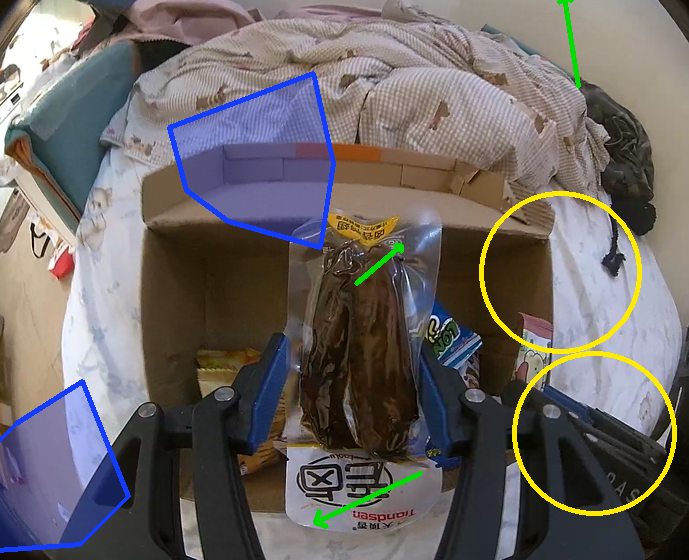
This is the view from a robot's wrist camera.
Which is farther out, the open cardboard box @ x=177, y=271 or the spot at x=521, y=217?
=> spot at x=521, y=217
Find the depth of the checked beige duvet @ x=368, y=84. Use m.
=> 0.343
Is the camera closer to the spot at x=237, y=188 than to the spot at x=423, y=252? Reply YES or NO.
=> NO
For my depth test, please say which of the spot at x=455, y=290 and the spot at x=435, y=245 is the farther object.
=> spot at x=455, y=290
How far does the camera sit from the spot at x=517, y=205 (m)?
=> 0.205
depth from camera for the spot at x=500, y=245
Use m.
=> 0.195
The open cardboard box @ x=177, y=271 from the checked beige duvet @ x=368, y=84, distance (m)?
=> 0.377
